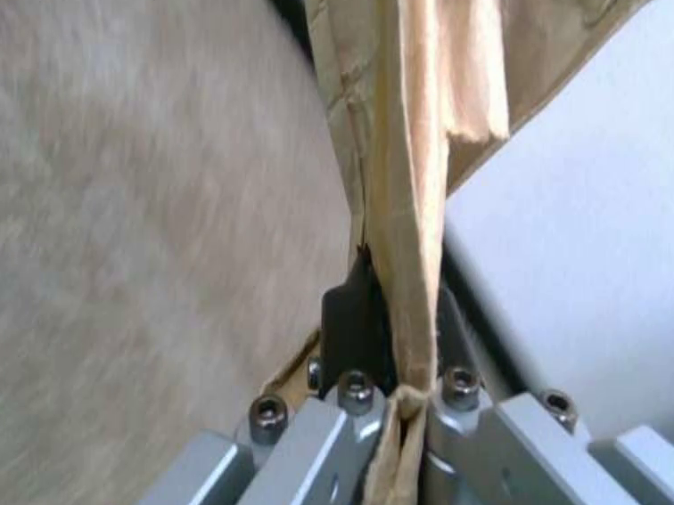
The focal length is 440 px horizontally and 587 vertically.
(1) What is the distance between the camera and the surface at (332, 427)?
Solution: 7.9 centimetres
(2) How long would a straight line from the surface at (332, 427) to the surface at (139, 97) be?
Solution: 40.2 centimetres
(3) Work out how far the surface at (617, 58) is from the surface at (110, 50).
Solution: 51.7 centimetres
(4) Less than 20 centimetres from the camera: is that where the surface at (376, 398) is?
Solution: yes
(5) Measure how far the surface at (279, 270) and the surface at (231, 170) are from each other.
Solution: 9.3 centimetres
